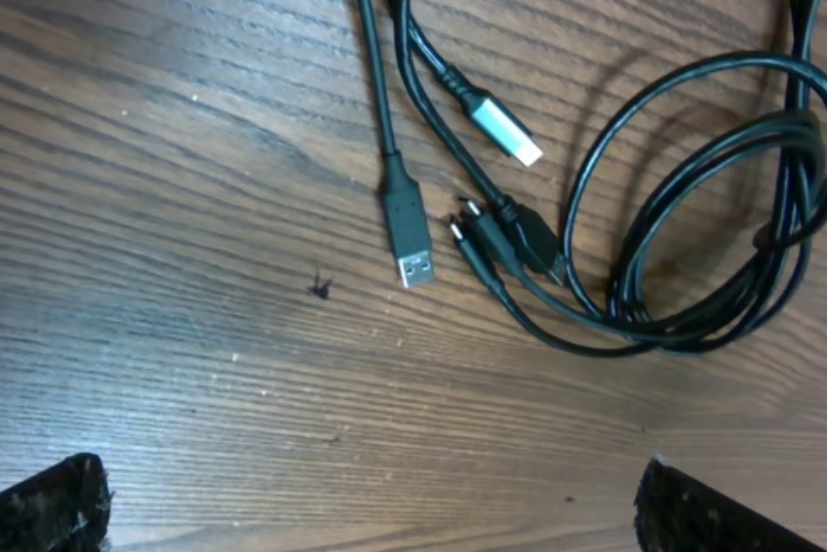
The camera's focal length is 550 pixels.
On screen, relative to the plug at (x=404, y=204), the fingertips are lower.
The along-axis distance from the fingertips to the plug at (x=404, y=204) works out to 0.114 meters.
